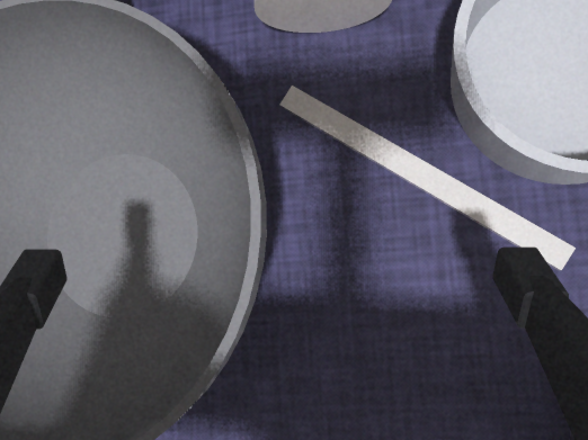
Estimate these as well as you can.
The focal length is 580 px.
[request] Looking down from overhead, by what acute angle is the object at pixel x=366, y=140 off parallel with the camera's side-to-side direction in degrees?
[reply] 33 deg
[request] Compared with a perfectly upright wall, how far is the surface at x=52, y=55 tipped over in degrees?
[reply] 26 deg
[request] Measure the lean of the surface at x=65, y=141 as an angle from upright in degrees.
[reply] 48 deg
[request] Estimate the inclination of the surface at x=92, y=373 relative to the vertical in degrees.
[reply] 44 deg
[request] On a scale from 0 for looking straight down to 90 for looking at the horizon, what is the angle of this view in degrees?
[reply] 11 deg
